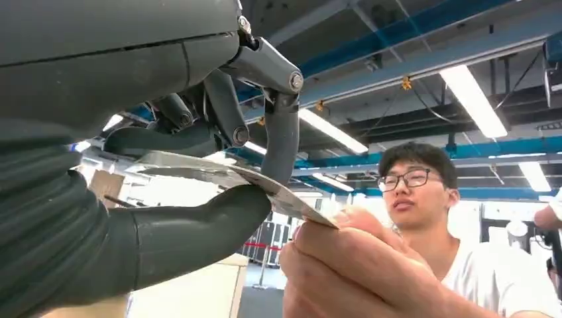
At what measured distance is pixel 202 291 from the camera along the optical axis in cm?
51.6

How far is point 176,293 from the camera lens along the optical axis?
0.488 m

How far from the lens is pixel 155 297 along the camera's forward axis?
0.467 m
